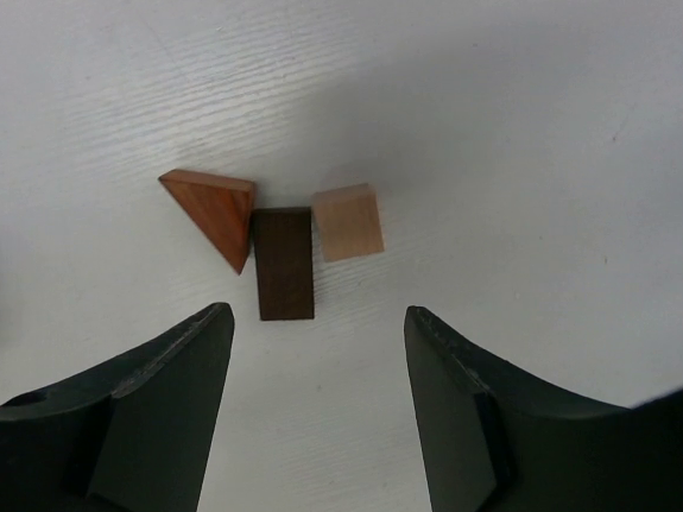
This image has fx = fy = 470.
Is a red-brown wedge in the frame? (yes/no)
Yes
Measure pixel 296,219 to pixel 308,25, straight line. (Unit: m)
0.091
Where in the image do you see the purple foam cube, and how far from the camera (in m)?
No purple foam cube visible
